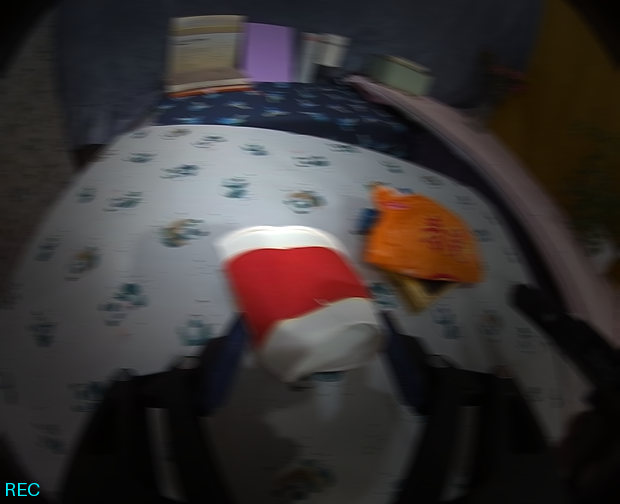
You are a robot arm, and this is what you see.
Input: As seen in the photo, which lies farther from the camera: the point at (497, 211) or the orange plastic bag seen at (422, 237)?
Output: point at (497, 211)
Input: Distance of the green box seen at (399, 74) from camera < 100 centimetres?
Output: yes
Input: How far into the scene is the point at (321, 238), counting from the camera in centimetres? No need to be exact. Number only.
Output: 13
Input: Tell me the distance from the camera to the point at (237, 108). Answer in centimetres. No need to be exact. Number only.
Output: 41
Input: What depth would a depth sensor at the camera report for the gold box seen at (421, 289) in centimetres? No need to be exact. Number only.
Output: 17
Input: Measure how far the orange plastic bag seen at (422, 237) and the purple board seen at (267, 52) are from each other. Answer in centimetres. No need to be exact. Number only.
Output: 74
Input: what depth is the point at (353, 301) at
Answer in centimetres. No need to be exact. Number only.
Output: 10
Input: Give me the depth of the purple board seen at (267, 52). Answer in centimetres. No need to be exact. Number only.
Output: 54
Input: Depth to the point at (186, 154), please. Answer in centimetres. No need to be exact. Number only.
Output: 24
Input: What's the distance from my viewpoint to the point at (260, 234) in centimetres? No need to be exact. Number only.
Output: 12
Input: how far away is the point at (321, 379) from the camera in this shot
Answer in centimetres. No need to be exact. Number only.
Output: 13
